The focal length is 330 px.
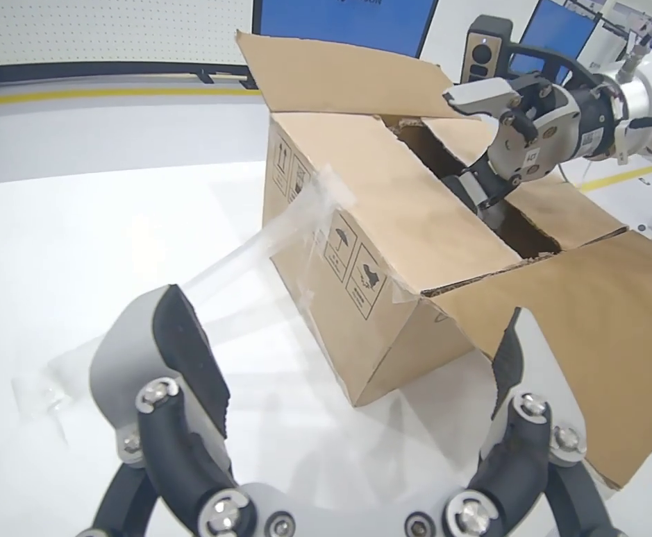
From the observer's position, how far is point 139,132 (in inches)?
69.29

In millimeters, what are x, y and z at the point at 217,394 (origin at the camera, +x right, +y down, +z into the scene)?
(-34, 40, 104)

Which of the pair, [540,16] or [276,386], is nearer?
[276,386]

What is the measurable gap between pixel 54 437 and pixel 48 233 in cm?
23.8

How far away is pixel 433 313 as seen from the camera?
0.709ft

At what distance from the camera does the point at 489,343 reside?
0.530ft

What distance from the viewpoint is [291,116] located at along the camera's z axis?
316 mm

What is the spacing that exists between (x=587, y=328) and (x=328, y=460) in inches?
8.33

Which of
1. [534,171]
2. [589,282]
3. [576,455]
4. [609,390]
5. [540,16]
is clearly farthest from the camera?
[540,16]

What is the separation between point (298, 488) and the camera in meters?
0.241

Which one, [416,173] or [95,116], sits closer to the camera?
[416,173]

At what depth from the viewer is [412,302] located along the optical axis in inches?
7.68

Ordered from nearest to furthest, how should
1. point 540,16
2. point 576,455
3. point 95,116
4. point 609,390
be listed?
point 576,455 < point 609,390 < point 95,116 < point 540,16

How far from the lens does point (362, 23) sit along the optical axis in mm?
2505

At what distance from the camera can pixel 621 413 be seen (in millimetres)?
145

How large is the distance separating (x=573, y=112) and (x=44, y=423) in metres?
0.460

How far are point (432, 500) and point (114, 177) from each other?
1.769 ft

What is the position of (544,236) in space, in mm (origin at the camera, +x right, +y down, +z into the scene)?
(188, -28, 275)

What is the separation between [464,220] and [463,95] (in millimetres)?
87

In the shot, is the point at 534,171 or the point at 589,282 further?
the point at 534,171

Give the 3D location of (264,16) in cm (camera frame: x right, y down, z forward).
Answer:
(-40.0, -161.7, 222.2)

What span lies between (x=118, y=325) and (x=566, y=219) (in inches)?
13.97

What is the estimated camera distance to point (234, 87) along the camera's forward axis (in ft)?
7.830
